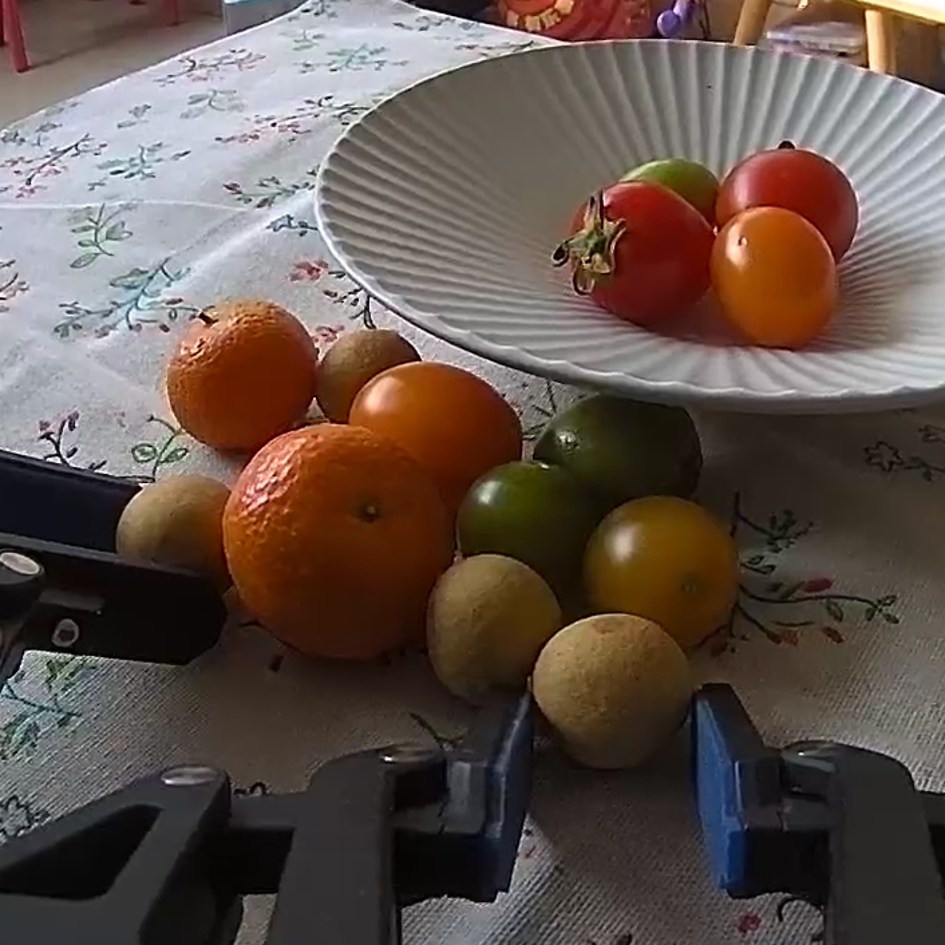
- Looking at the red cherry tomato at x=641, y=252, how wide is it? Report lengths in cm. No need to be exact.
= 4
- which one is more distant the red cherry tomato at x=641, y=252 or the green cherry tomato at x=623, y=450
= red cherry tomato
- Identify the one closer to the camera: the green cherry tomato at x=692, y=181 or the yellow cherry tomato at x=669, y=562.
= yellow cherry tomato
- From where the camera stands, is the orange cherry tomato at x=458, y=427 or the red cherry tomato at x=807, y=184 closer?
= orange cherry tomato
